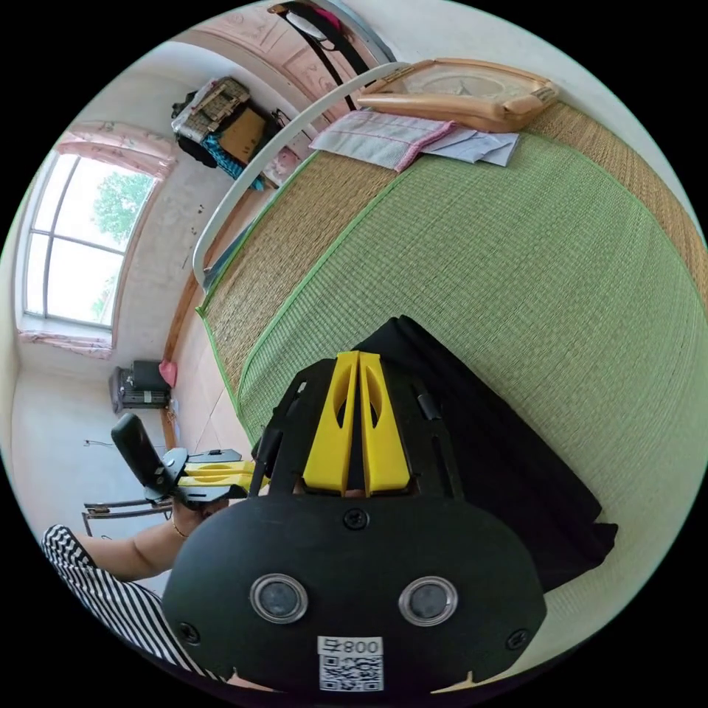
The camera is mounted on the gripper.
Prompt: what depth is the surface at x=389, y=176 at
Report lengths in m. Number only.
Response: 0.282

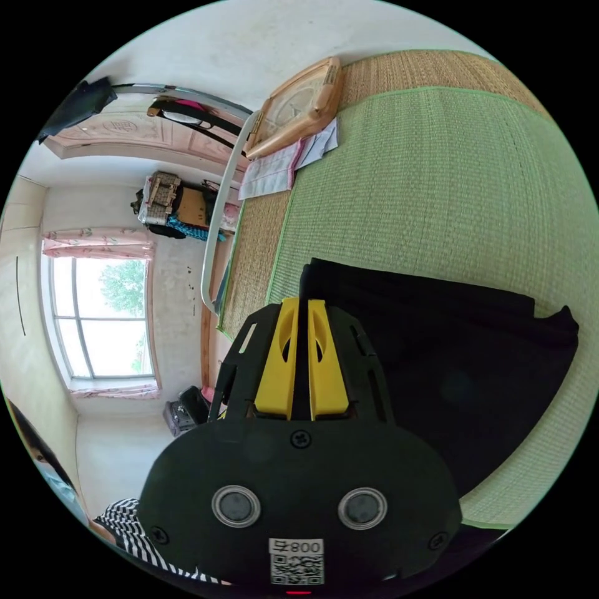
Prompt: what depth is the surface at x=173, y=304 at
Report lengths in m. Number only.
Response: 2.475

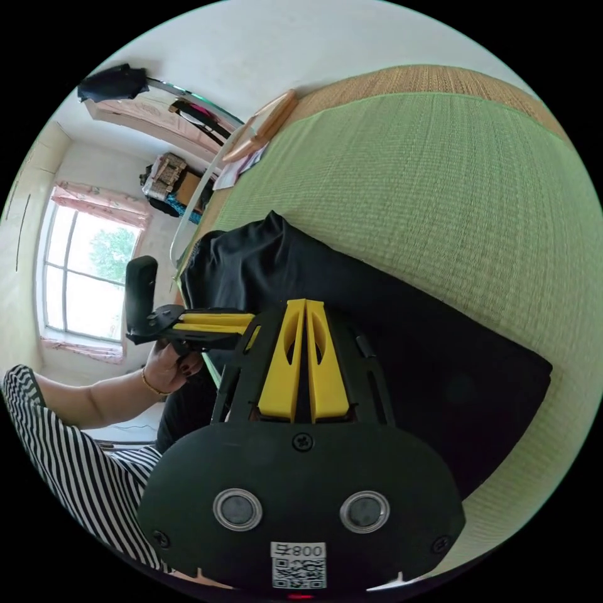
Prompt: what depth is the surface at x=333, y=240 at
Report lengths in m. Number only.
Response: 0.244

